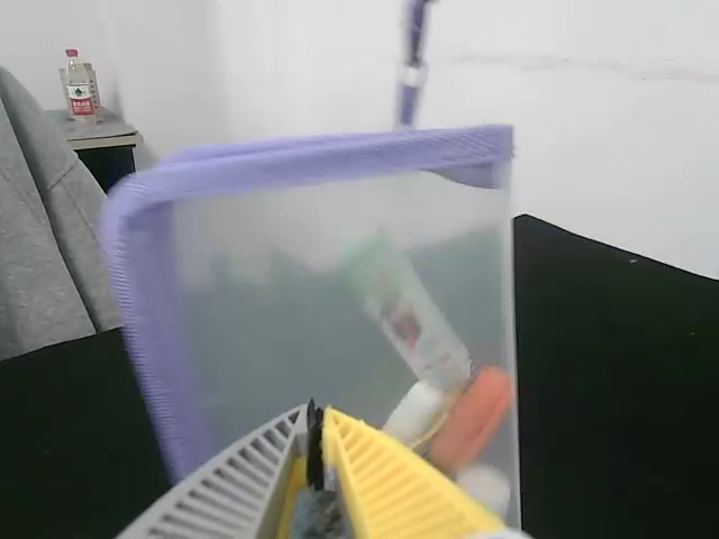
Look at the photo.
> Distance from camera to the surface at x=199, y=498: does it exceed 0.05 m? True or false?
true
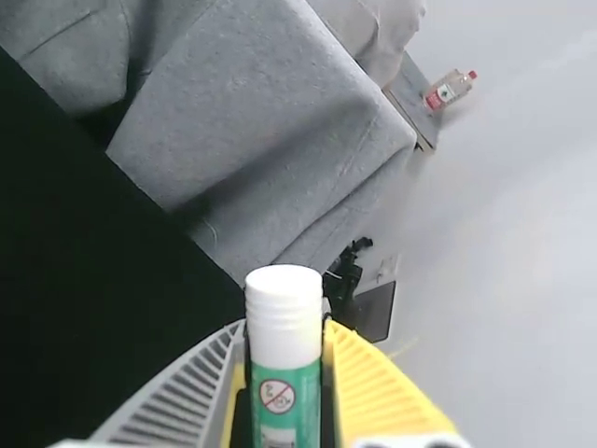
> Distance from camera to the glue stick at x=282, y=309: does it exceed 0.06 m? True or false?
true
